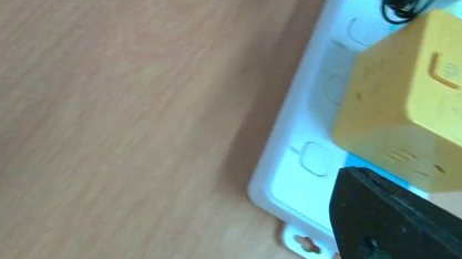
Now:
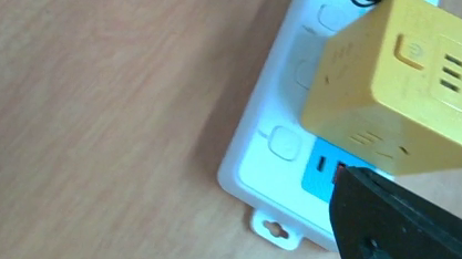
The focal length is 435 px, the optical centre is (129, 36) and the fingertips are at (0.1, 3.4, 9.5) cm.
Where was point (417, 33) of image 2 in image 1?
[452, 52]
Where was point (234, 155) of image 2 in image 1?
[265, 170]
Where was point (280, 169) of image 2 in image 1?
[312, 185]
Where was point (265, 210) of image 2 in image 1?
[296, 225]
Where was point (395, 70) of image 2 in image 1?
[431, 89]
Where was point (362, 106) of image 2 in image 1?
[397, 125]
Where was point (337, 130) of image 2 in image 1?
[370, 147]
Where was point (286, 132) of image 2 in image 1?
[317, 147]
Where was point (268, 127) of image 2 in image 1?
[299, 143]
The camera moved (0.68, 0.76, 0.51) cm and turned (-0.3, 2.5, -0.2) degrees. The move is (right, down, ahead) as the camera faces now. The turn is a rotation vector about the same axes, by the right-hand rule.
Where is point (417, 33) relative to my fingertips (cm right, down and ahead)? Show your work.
Same point in image 1: (452, 52)
Lens distortion: small
With the camera's turn undone = (452, 52) rotated by (0.3, -2.5, 0.2) degrees = (423, 50)
Parallax in y = 50 - 33 = 17 px
Pixels from centre = 50 - 36 = 14 px
Depth = (focal length × move down - pixels from centre × move ahead) / parallax = (435 × 0.76 - 14 × 0.51) / 17 = (330.6 - 7.14) / 17 = 323.46 / 17 = 19.0 cm
Right of the camera ≈ 12.7 cm
Down from the camera ≈ -0.1 cm
Offset = (right, down, depth) - fingertips = (12.7, -0.1, 19.0) - (0.1, 3.4, 9.5) = (12.6, -3.5, 9.5) cm
Between the fingers? no
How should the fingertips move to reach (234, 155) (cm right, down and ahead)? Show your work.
Same point in image 1: (265, 170)
Lens distortion: small, but the parallax is too slight for a reliable depth
Depth by eye ≈ 22.1 cm
Right of the camera = (x - centre x) × depth / focal length = (234 - 129) × 22.1 / 435 = 5.3 cm
Down from the camera = (y - centre y) × depth / focal length = (155 - 36) × 22.1 / 435 = 6.0 cm
Offset = (right, down, depth) - fingertips = (5.3, 6.0, 22.1) - (0.1, 3.4, 9.5) = (5.2, 2.6, 12.6) cm
Between the fingers? no
